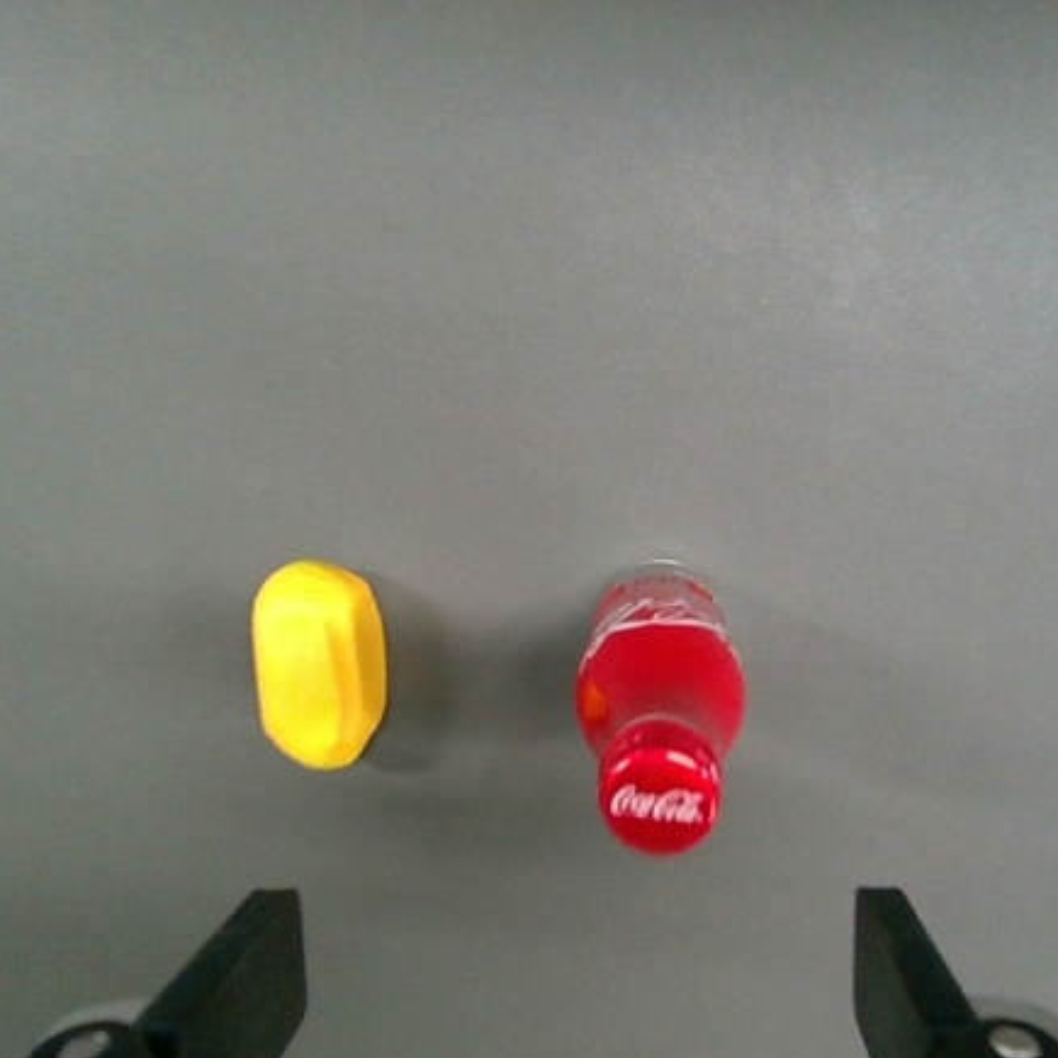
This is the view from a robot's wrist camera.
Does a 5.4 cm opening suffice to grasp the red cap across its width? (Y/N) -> Y
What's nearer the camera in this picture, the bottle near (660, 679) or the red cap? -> red cap
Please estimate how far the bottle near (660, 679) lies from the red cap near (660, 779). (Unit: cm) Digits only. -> 4.3
